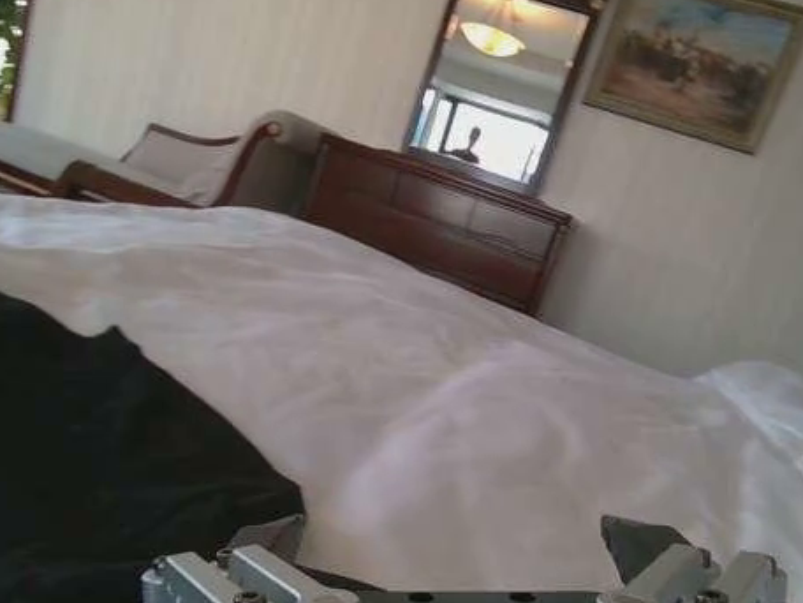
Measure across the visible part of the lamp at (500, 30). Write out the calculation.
Real size ~ 21.8 cm
Opposite edges: (476, 47), (517, 19)
Apparent size = sqrt((517 - 476)**2 + (47 - 19)**2) = 50 px
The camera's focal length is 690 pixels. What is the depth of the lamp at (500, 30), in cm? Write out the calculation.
Distance from the camera = focal length * real size / apparent size = 690 * 21.8 / 50 = 300.8 cm
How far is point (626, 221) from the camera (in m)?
3.209
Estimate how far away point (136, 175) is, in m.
3.317
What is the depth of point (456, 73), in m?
3.261
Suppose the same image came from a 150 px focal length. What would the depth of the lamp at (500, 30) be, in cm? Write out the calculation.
Distance from the camera = focal length * real size / apparent size = 150 * 21.8 / 50 = 65.4 cm
